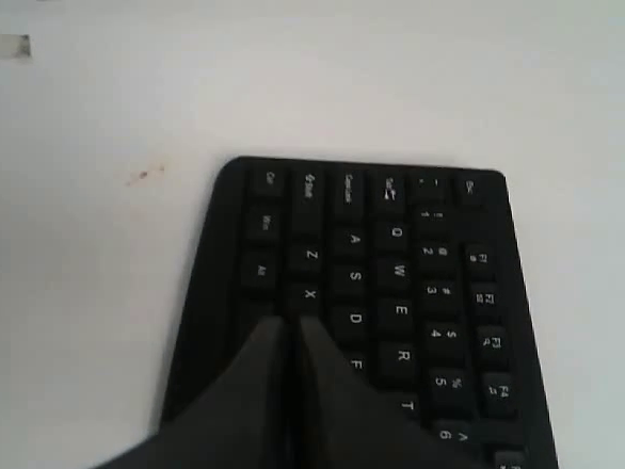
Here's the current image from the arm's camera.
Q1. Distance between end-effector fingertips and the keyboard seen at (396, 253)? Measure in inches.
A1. 4.9

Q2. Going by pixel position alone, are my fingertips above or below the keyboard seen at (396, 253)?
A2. below

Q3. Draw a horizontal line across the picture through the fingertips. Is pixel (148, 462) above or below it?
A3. below

